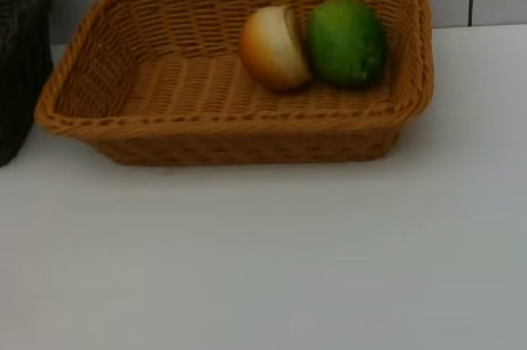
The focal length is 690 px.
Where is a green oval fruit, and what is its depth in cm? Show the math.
Pixel: (346, 36)
Edges: (307, 42), (385, 42)
Size in pixels = 385 - 307 = 78 px
Physical size: about 6.3 cm
Distance from the camera = focal length * physical size / size in pixels = 690 * 6.3 / 78 = 55.7 cm
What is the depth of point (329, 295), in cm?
45.6
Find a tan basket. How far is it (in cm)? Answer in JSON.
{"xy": [150, 85], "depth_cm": 60.9}
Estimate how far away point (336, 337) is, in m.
0.433
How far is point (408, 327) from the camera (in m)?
0.433
